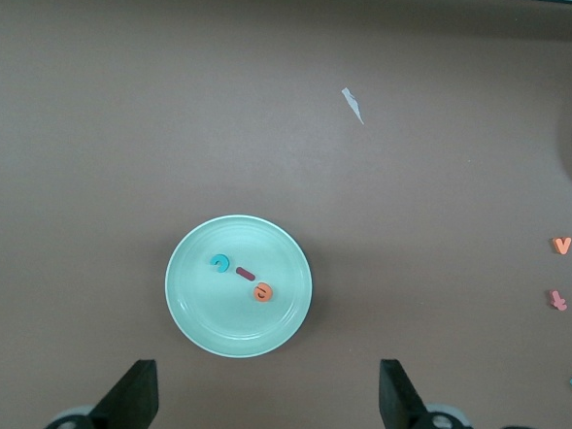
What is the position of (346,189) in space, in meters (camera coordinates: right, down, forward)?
(0.084, -0.034, 0.525)

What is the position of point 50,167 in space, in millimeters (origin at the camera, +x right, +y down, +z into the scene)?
(-320, -64, 517)

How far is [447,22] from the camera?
20.13 inches

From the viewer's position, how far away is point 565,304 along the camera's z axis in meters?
0.538

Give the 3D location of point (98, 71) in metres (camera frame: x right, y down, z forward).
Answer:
(-0.250, -0.191, 0.509)

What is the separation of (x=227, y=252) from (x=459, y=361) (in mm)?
377

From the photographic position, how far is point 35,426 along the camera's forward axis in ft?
1.774

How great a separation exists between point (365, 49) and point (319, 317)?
0.377 m

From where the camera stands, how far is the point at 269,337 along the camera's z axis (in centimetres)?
52.2

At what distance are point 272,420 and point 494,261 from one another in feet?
1.314

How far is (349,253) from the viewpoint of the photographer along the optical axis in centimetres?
53.1

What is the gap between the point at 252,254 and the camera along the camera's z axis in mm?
523

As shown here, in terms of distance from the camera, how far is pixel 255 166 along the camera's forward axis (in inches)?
20.51

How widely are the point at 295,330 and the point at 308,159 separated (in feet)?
0.773

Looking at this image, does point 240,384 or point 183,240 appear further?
point 240,384

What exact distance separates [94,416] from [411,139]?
19.60 inches

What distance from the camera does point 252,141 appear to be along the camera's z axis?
518 millimetres

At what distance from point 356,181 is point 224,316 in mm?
266

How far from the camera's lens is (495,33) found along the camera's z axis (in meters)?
0.513
